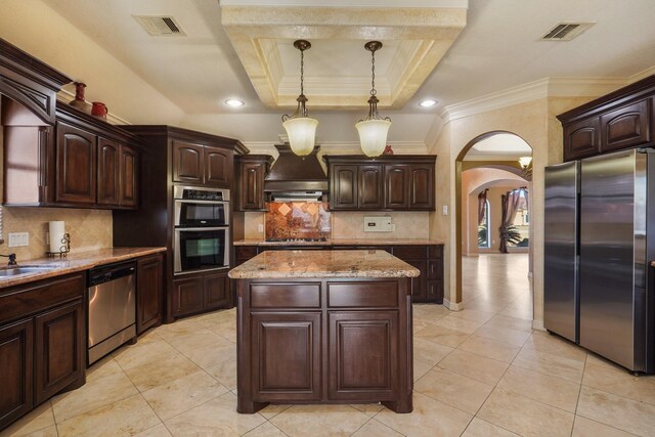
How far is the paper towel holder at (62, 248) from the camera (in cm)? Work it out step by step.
Endpoints: (65, 232), (64, 257)
True span ≈ 23.2 cm
Span in the image = √((65 - 64)² + (257 - 232)²) = 25 px
Focal length ≈ 290 px
Distance = focal length × true span / span in the image = 290 × 23.2 / 25 = 269.1 cm
